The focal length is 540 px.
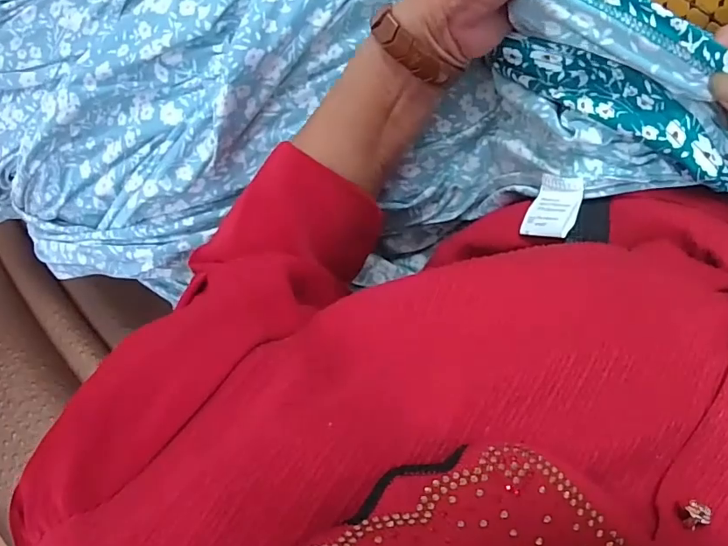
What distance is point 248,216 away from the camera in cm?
30.3

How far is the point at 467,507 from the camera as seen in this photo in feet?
0.395

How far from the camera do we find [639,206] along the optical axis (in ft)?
0.835

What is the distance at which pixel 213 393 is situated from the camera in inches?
6.32

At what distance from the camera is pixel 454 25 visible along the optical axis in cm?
23.5

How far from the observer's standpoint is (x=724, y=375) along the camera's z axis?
138mm

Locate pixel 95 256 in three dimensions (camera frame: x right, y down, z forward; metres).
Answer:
(-0.198, -0.010, 0.355)

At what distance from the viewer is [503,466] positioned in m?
0.126

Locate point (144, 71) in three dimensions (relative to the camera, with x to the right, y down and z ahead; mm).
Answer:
(-147, -121, 305)

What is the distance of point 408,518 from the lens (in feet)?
0.401

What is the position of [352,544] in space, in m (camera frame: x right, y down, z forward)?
(-0.006, 0.064, 0.116)

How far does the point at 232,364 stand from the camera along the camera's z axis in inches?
6.64
